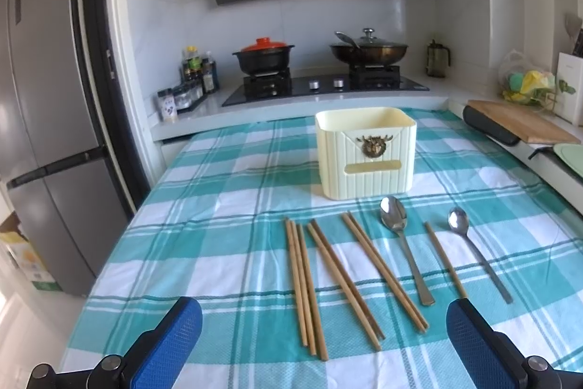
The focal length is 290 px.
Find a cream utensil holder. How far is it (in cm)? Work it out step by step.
Location: (365, 147)
Endpoints: (318, 156), (414, 148)
Span in the image = √((414 − 318)² + (156 − 148)²) = 96 px
Real span ≈ 16.1 cm
Depth = focal length × real span ÷ span in the image = 290 × 16.1 ÷ 96 = 48.6 cm
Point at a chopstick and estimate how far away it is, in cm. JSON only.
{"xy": [349, 220], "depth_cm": 44.6}
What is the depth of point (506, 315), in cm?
28.3
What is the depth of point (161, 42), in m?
0.890
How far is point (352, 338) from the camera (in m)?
0.287
